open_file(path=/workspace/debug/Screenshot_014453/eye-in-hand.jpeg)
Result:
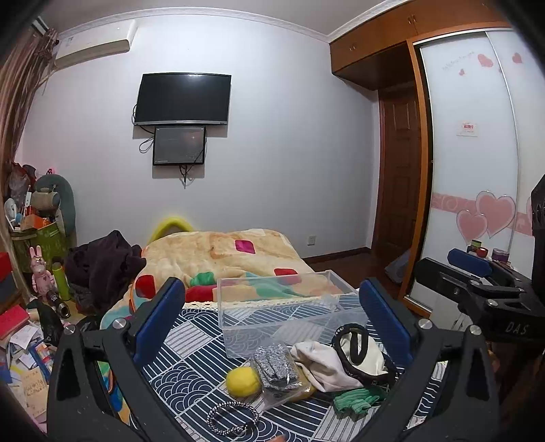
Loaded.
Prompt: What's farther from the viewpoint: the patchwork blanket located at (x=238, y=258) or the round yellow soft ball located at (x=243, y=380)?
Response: the patchwork blanket

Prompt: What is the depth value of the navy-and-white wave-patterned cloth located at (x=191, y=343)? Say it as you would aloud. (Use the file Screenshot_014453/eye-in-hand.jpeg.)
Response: one foot

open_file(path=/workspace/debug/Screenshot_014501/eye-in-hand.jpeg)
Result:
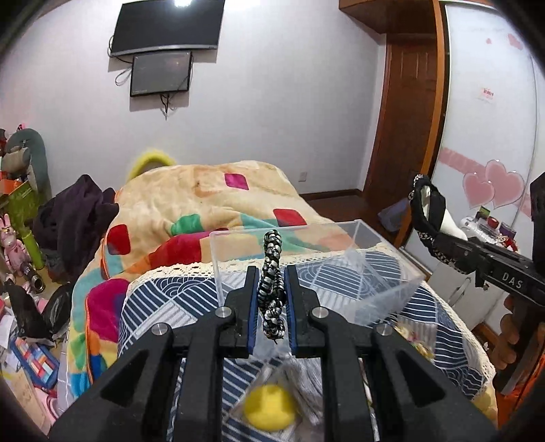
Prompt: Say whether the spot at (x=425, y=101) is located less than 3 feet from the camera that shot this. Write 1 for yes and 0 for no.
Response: 0

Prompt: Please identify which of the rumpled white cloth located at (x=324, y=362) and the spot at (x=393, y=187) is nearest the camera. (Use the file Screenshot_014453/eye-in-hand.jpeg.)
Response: the rumpled white cloth located at (x=324, y=362)

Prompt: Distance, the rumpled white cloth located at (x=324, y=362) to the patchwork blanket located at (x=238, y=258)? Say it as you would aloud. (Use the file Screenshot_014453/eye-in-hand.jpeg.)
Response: two feet

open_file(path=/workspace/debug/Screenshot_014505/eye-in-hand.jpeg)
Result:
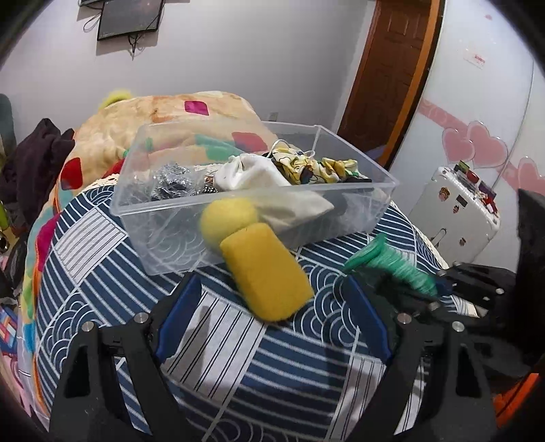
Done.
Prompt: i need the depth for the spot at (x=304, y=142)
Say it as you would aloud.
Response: one foot

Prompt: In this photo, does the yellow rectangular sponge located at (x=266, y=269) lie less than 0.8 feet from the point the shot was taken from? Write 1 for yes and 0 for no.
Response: 1

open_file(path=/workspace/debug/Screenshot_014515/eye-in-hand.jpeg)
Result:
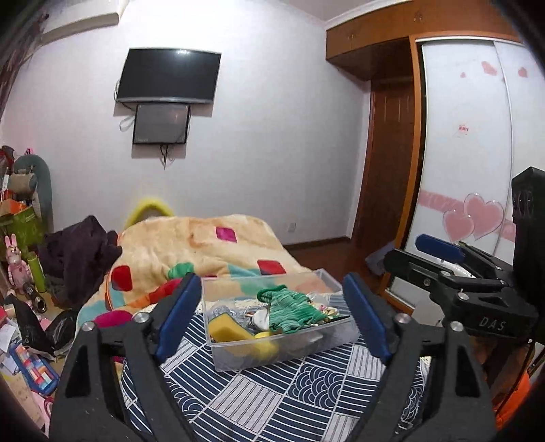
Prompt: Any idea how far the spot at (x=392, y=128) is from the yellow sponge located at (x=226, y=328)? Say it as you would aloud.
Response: eight feet

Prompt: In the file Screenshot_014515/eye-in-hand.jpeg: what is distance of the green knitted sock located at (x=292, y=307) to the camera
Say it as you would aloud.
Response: one foot

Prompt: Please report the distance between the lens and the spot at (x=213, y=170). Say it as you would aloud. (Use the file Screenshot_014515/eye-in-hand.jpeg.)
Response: five feet

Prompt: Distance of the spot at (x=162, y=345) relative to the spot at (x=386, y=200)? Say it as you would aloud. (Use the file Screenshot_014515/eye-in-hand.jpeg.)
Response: seven feet

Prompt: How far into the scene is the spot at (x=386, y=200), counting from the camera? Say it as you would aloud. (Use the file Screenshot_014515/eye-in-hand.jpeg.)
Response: six feet

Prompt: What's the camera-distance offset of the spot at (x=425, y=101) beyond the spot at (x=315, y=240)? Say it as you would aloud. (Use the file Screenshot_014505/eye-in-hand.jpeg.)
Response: two feet

